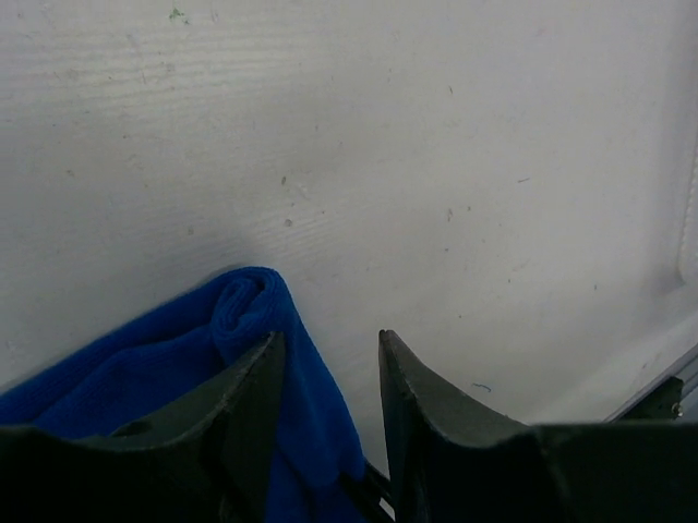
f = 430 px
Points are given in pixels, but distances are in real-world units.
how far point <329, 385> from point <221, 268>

Approximately 7.0 cm.

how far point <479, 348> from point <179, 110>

Approximately 22.8 cm.

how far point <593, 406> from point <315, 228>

Approximately 35.8 cm.

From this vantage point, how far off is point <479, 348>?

Approximately 28.7 cm.

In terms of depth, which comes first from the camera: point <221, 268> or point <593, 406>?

Point <221, 268>.

